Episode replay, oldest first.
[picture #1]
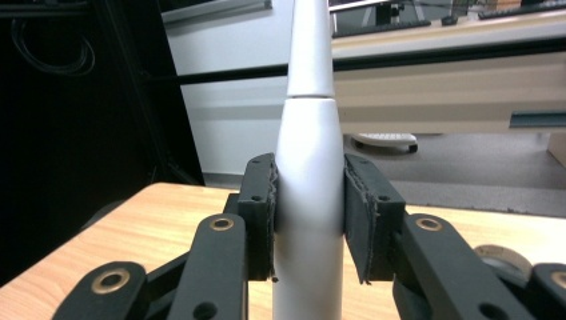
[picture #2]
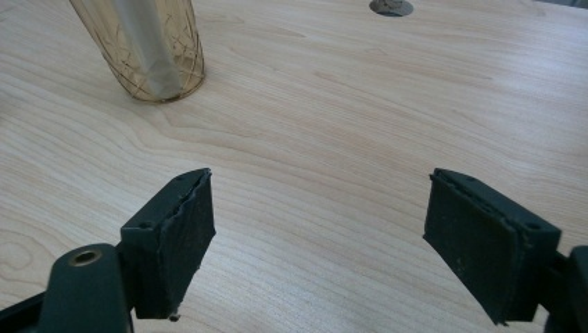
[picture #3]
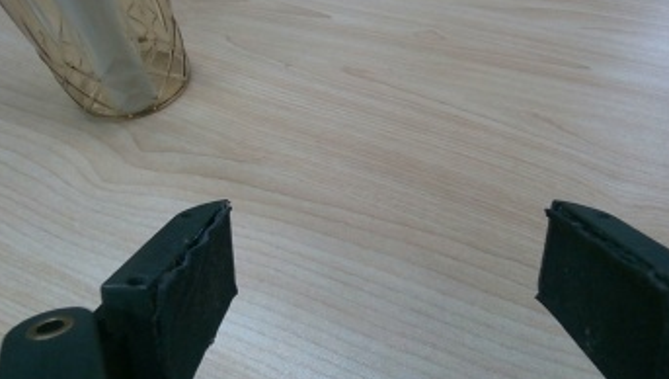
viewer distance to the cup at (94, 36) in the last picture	21.2cm.
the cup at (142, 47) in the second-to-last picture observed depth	20.8cm.
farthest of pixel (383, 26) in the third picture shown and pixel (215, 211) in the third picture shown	Pixel (383, 26) in the third picture shown.
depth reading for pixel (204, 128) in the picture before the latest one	22.5cm.
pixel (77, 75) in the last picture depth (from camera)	22.7cm.
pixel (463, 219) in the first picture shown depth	34.9cm.
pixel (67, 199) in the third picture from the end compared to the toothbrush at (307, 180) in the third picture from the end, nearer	The toothbrush at (307, 180) in the third picture from the end.
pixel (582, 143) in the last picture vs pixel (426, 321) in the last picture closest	Pixel (426, 321) in the last picture.
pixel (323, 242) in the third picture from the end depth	9.4cm.
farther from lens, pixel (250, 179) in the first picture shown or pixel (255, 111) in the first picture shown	Pixel (255, 111) in the first picture shown.
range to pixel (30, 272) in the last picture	18.8cm.
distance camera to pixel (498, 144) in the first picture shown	160.7cm.
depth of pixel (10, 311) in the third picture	17.7cm.
